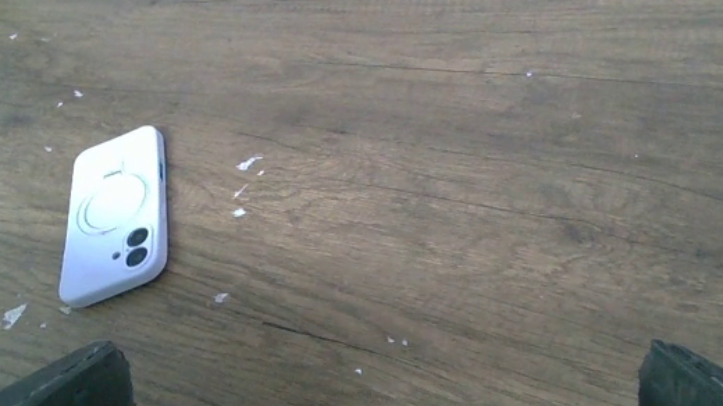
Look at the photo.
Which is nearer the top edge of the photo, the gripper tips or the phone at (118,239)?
the phone at (118,239)
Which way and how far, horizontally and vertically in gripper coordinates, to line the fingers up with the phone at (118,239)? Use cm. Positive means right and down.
-19.0, 13.0
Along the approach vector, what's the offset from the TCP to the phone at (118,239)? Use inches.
10.1
